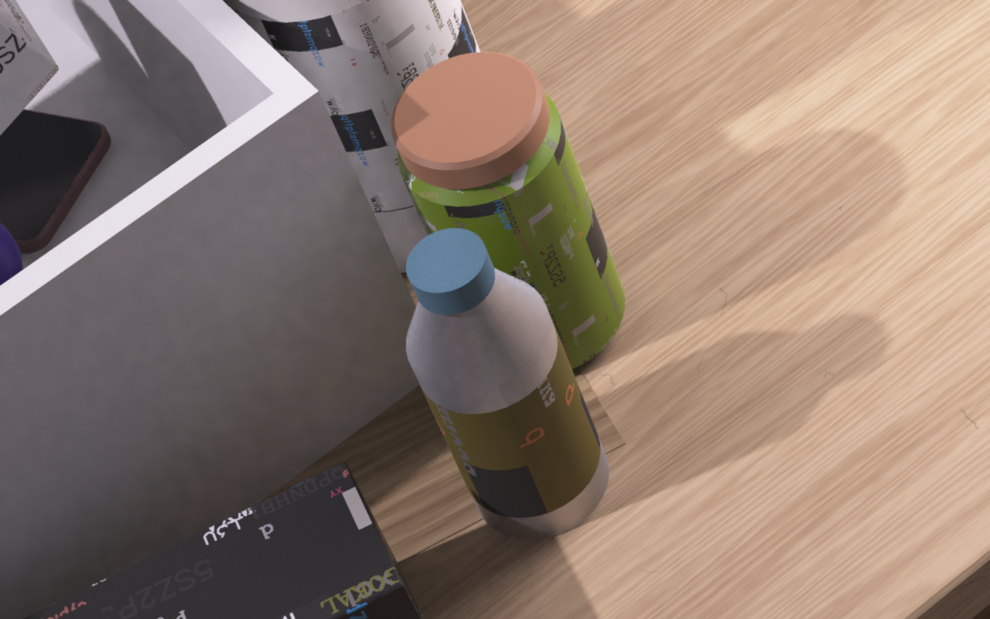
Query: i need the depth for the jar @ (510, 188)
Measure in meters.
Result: 1.14
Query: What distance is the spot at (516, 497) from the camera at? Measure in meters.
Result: 1.16
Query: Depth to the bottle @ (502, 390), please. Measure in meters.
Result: 1.11
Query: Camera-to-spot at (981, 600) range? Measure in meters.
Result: 1.14
